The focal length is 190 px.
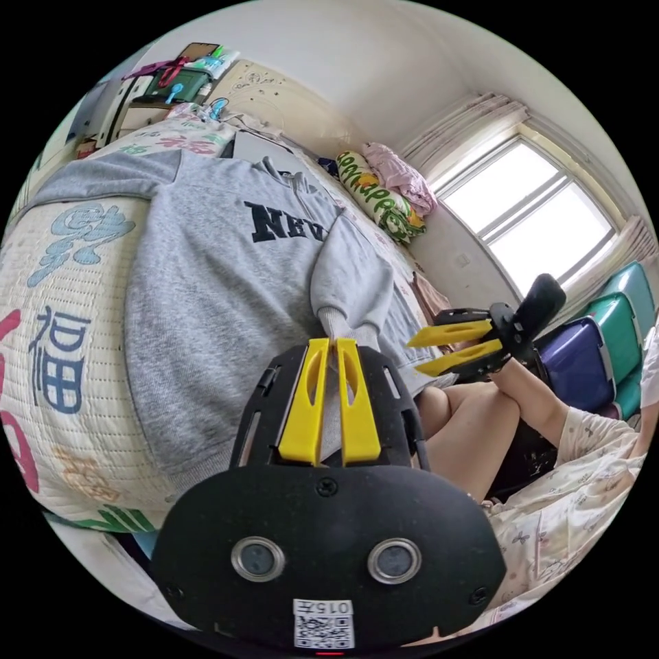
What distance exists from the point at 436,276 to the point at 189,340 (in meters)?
2.05

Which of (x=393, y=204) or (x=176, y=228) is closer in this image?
(x=176, y=228)

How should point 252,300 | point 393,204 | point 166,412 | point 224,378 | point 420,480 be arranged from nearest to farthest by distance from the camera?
point 420,480 < point 166,412 < point 224,378 < point 252,300 < point 393,204

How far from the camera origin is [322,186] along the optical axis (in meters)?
0.91

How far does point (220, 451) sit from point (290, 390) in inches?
5.19

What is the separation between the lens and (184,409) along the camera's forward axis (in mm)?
134

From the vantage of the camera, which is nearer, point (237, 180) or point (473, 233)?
point (237, 180)

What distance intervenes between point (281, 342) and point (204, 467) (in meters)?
0.17

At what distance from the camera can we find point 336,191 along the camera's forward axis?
1226 millimetres

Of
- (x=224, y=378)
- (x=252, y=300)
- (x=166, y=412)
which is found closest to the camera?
(x=166, y=412)

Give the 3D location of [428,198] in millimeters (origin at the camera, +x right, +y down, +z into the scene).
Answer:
(927, -1329, 1446)

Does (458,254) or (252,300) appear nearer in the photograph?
(252,300)

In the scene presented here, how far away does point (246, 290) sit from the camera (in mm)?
239

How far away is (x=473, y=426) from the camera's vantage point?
327 millimetres

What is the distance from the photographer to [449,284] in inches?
63.85

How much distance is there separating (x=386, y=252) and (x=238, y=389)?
1.06m

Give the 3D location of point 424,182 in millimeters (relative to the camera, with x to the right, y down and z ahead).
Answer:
(877, -1454, 1357)

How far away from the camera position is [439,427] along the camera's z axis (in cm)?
43.8

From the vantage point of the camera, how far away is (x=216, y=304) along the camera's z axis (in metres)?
0.21

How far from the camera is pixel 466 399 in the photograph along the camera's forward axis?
16.99 inches

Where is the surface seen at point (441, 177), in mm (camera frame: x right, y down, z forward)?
(1232, -1796, 1521)

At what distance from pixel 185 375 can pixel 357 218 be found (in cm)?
122.8

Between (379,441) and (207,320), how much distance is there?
0.21 m
